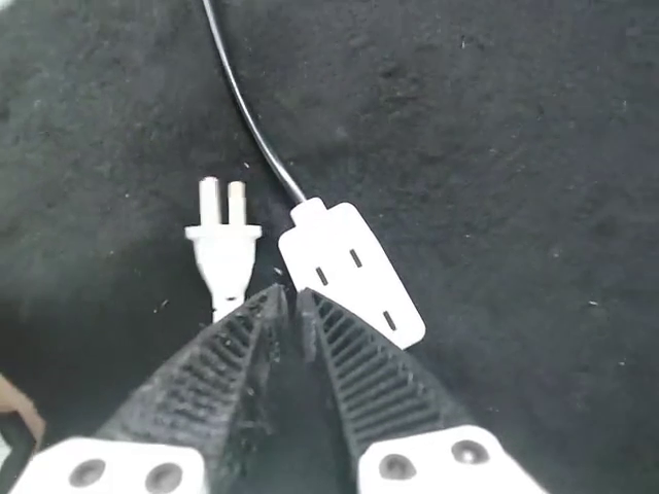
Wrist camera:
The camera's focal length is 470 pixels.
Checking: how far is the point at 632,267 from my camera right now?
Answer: Somewhere near 16.1 centimetres.
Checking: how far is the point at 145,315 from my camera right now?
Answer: Somewhere near 16.3 centimetres.
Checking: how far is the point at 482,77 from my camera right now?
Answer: Somewhere near 17.2 centimetres.
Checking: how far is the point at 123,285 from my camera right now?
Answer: Somewhere near 16.5 centimetres.
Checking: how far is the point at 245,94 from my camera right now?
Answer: Somewhere near 17.4 centimetres.
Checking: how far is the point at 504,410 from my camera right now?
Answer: Somewhere near 15.6 centimetres.
